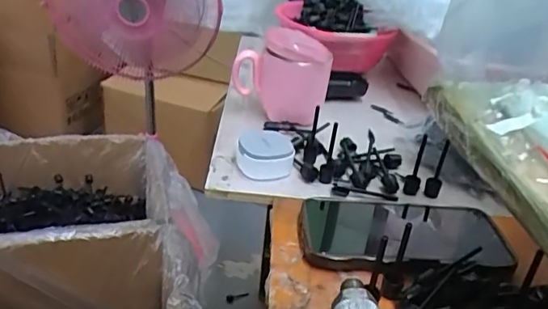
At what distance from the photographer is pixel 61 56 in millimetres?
1814

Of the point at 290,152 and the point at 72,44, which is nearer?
the point at 290,152

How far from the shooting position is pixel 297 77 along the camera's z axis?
56.7 cm

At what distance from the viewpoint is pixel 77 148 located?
3.479 feet

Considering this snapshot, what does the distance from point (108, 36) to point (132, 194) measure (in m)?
0.343

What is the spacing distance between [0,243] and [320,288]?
587 millimetres

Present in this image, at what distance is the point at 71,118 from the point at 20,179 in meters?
0.916

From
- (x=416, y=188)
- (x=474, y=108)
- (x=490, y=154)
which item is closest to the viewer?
(x=490, y=154)

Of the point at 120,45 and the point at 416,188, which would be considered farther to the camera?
the point at 120,45

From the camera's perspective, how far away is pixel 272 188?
47.7cm

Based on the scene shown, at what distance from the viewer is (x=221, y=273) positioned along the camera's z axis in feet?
4.458

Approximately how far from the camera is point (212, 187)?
0.477 metres

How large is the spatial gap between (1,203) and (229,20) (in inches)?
35.48

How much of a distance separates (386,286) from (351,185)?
13.9 centimetres

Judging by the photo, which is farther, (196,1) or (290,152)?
(196,1)

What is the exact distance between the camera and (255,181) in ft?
1.565

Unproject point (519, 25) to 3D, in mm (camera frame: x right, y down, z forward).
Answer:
(269, -141, 546)

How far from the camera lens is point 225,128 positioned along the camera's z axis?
532 millimetres

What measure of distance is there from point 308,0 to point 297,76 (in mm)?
266

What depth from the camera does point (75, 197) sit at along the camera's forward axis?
3.289ft

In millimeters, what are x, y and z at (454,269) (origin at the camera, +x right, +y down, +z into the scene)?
(131, 84, 362)

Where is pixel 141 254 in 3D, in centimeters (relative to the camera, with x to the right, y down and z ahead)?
(-20.8, 15.7, 78.6)

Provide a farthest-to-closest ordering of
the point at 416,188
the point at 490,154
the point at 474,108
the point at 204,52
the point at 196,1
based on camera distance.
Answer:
the point at 204,52
the point at 196,1
the point at 416,188
the point at 474,108
the point at 490,154
